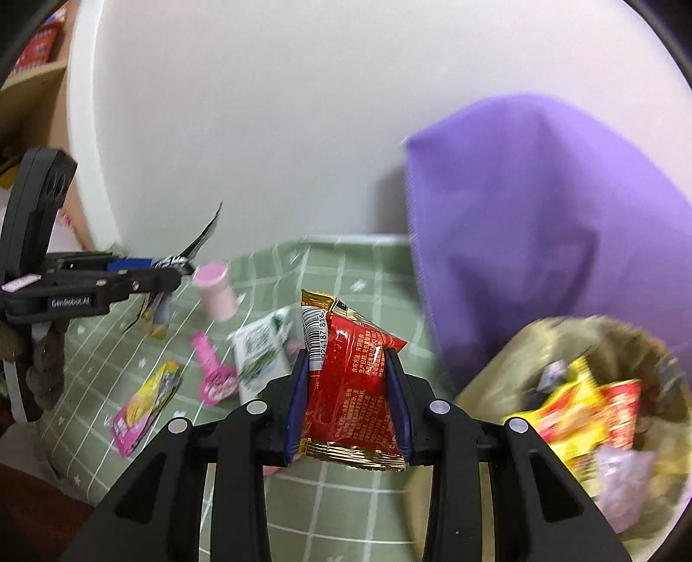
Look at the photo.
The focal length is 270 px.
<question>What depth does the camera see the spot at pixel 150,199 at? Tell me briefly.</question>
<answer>That's 32.8 cm.</answer>
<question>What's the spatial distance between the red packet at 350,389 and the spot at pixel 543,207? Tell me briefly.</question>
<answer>Straight line: 23.4 cm.</answer>
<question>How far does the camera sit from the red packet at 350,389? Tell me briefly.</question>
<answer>The depth is 9.7 cm.</answer>
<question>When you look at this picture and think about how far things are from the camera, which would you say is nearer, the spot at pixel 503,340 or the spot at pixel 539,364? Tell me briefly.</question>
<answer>The spot at pixel 539,364, it seems.</answer>
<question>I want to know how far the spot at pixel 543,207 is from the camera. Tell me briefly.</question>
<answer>Estimated at 19.4 cm.</answer>
